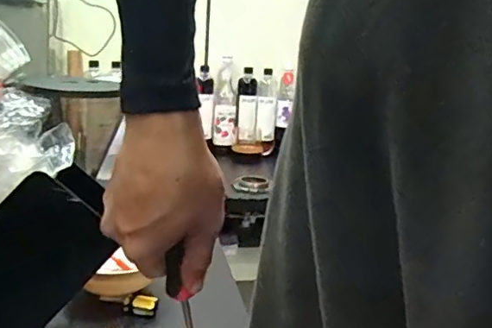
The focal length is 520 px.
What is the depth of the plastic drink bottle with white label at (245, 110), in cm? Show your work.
Endpoints: (248, 67), (245, 144)
True size ≈ 25.5 cm
Apparent size = √((248 - 245)² + (144 - 67)²) = 77 px
Distance from the camera = focal length × true size / apparent size = 520 × 25.5 / 77 = 172.2 cm
